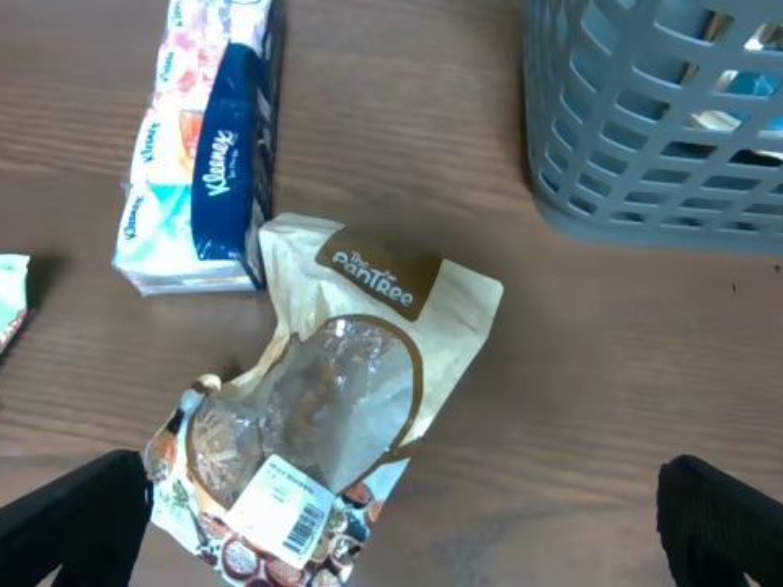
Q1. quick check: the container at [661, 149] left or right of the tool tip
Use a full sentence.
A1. With the gripper as reference, the container at [661, 149] sits to the right.

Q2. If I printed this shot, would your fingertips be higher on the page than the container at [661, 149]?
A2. No.

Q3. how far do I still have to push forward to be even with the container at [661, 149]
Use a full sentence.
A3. Only counting the approach direction, the container at [661, 149] is forward of the fingertip plane by 197 mm.

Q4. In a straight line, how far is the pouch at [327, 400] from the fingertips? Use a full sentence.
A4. The distance from the fingertips to the pouch at [327, 400] is 199 mm.

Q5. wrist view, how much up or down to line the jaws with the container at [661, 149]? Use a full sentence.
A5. Seen from the wrist camera, the container at [661, 149] sits off the gripper axis vertically, at 22 mm up.

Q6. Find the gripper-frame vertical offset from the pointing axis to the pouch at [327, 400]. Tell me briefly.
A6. Move 107 mm down.

